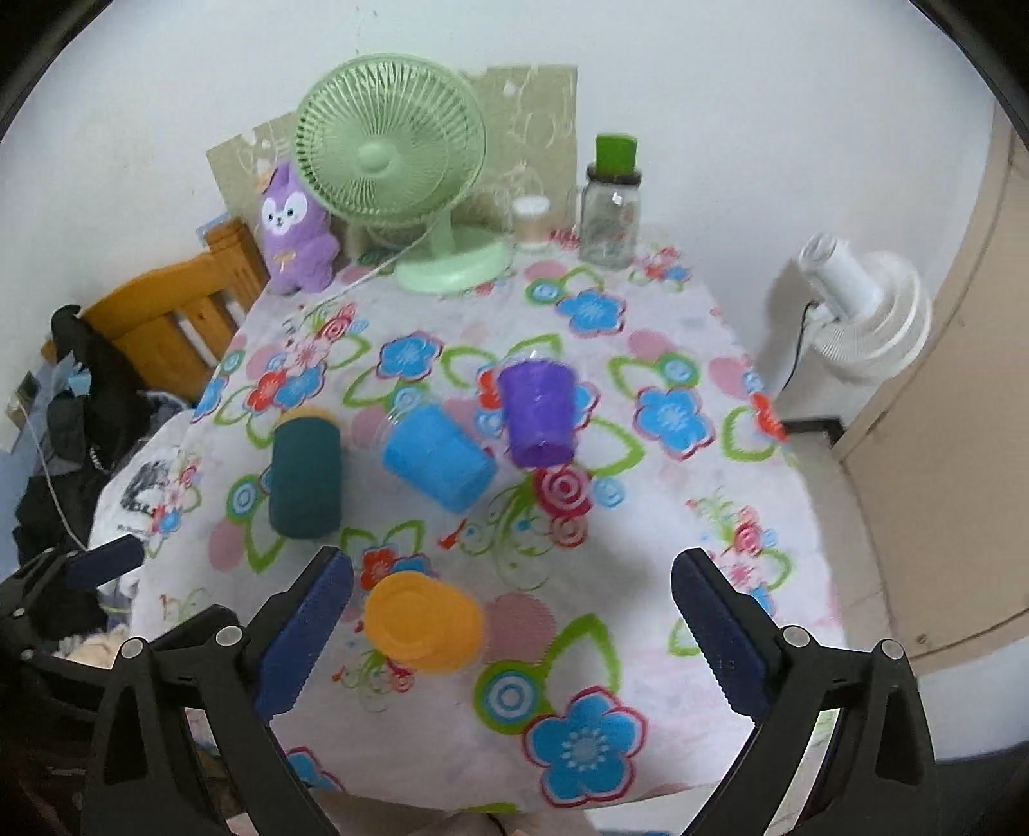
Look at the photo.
If my eyes are on the purple cup at (x=539, y=412) and I'm where the camera is, should I glance left or right to spot the dark teal cup at (x=305, y=476)?
Left

Scanning the photo from the right edge inward, does the purple cup at (x=539, y=412) show up later than the dark teal cup at (x=305, y=476)?
No

